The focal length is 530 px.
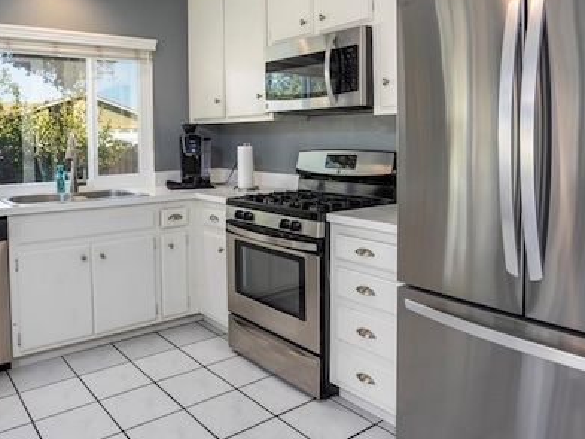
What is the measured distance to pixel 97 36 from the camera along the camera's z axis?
343 centimetres

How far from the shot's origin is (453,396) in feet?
5.99

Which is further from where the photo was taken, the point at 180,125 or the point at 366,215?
the point at 180,125

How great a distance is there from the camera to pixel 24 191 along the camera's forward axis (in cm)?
323

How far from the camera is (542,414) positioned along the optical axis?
5.19 ft

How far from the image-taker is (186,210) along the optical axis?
340cm

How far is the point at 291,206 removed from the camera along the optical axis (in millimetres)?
2631

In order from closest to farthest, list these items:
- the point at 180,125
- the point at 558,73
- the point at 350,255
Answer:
the point at 558,73, the point at 350,255, the point at 180,125

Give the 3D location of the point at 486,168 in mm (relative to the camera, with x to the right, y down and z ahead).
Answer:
(568, -152, 1656)

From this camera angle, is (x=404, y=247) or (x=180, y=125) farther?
(x=180, y=125)

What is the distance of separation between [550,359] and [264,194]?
190 centimetres

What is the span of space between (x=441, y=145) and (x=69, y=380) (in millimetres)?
2171

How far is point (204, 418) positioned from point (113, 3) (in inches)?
109

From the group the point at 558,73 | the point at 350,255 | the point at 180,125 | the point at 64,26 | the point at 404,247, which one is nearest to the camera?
the point at 558,73

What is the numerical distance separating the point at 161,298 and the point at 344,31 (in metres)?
1.92

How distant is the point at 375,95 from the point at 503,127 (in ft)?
3.67

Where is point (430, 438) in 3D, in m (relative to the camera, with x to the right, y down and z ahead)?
(0.47, 0.75, 1.91)

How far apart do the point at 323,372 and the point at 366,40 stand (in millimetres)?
1587

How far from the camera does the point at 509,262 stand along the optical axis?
5.25 feet

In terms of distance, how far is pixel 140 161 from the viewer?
3821 millimetres

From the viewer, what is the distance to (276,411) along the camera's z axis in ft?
8.06

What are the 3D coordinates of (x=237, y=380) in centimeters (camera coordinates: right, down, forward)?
(-29, 83, 275)

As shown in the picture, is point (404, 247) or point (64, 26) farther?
point (64, 26)
